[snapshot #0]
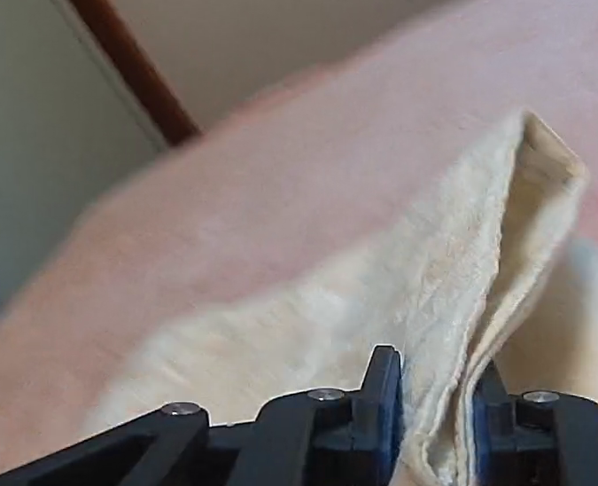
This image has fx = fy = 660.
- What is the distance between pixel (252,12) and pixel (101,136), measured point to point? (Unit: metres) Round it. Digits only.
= 0.5
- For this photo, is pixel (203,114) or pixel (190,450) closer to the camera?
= pixel (190,450)
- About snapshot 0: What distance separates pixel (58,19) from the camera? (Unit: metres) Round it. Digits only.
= 1.6
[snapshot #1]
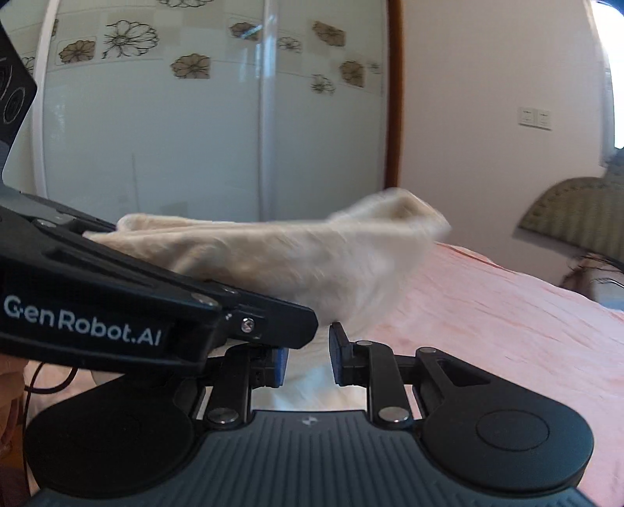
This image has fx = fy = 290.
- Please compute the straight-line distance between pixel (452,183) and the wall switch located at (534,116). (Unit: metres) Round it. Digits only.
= 0.6
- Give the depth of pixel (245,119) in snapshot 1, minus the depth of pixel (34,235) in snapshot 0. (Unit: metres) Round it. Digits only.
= -0.4
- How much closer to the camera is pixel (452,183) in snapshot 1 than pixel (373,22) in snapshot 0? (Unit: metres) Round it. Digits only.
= 0.2
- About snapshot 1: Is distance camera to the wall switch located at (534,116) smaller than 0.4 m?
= no
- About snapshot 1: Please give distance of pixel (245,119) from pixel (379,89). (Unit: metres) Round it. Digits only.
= 0.8
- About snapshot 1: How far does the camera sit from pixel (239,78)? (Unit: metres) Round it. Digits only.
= 0.8
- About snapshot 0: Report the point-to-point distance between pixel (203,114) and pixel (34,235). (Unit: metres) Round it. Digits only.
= 0.6
